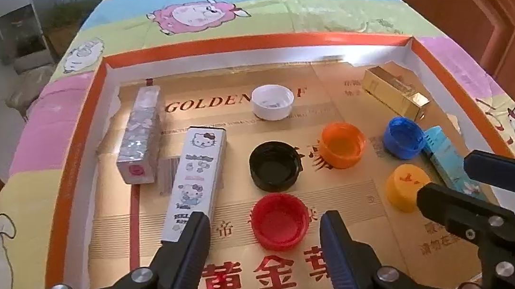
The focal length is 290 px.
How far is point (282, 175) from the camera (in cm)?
17.1
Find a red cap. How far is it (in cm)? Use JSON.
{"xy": [281, 221], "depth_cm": 15.6}
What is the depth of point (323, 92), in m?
0.23
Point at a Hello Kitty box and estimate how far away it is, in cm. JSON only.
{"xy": [197, 179], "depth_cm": 15.9}
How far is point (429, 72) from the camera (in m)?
0.24
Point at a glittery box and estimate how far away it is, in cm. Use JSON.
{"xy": [140, 134], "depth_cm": 16.7}
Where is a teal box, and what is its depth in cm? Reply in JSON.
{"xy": [444, 153], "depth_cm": 18.1}
